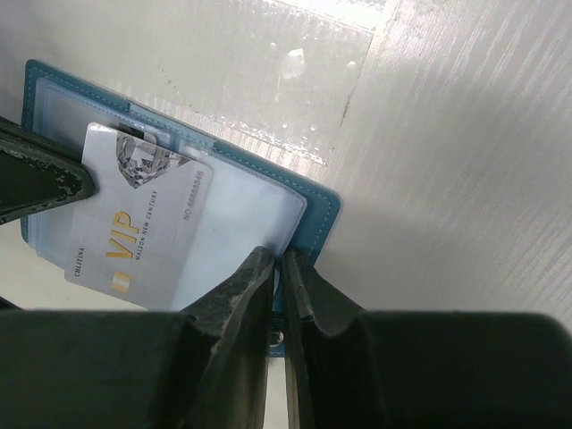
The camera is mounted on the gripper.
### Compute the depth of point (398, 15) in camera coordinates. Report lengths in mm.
115 mm

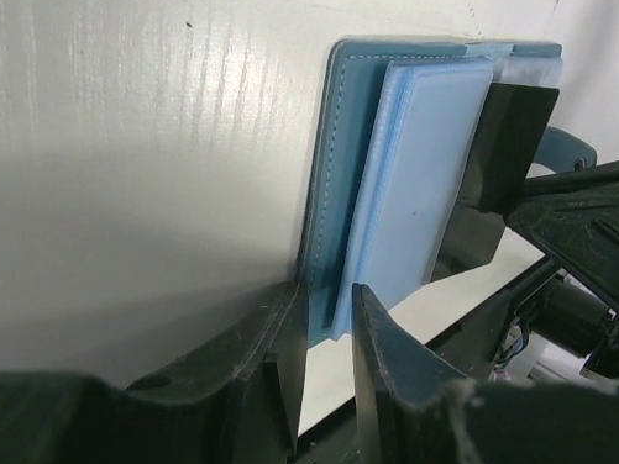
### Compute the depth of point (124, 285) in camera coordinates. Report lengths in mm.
105 mm

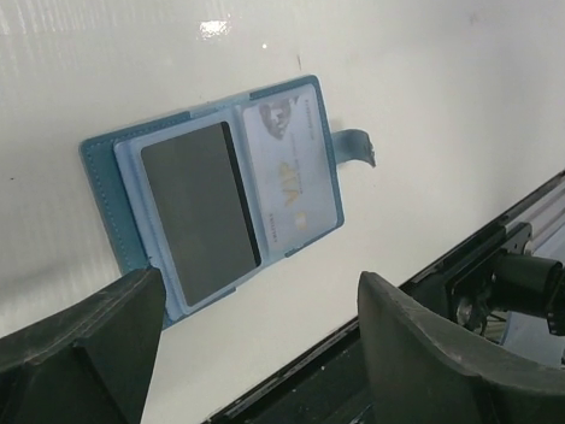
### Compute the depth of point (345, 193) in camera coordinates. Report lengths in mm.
335 mm

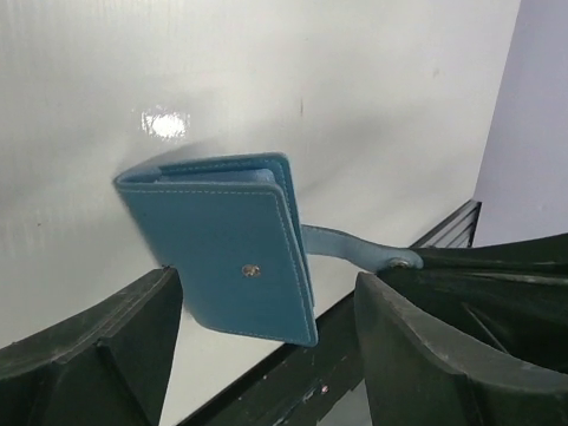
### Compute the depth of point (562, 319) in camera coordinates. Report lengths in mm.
192 mm

